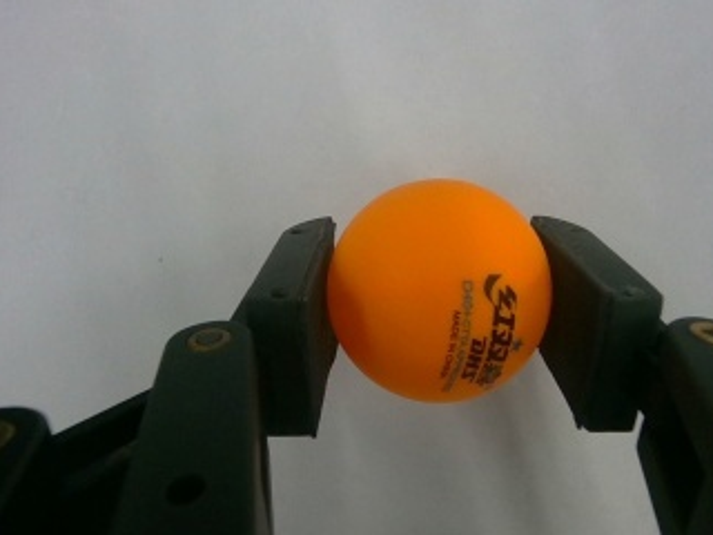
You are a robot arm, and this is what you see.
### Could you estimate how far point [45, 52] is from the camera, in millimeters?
That's 151 mm.

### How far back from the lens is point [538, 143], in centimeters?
12.6 cm from the camera.

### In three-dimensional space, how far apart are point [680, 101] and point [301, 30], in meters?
Straight line: 0.105 m.

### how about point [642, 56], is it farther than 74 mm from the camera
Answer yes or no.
yes

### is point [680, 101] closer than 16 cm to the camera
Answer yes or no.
yes

